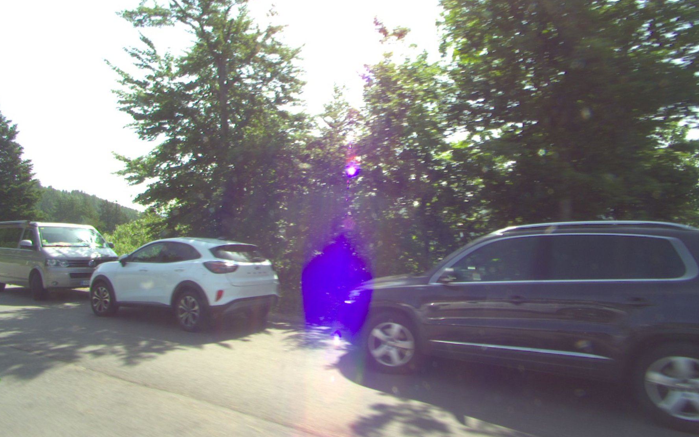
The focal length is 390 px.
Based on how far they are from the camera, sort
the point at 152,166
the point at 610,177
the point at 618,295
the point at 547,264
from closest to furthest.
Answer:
the point at 618,295
the point at 547,264
the point at 610,177
the point at 152,166

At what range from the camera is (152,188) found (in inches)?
503

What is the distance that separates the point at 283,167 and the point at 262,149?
72.7 inches

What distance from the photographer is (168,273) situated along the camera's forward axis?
261 inches

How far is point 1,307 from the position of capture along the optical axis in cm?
796

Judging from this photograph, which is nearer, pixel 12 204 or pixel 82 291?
pixel 82 291

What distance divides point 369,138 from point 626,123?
4.50 metres

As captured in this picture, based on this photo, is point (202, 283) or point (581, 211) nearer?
point (202, 283)

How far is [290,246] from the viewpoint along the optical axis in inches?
413

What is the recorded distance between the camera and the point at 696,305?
122 inches

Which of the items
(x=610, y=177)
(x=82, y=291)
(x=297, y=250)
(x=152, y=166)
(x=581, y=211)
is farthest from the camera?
(x=152, y=166)

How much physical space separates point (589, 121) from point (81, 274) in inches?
463

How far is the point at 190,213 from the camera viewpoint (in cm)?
1111

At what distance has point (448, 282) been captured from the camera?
3.97m

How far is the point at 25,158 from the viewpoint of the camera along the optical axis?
30.2 metres

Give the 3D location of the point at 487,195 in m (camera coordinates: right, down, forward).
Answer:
(2.54, -0.41, 7.24)

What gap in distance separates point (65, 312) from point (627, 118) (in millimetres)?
11303

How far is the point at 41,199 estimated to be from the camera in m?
31.6

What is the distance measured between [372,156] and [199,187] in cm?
446

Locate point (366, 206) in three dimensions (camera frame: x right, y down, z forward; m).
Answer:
(0.39, -0.29, 9.59)

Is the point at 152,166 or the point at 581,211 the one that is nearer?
the point at 581,211

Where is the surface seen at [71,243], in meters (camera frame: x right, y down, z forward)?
(-7.51, 0.65, 10.21)

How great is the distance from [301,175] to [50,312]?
5.96 metres
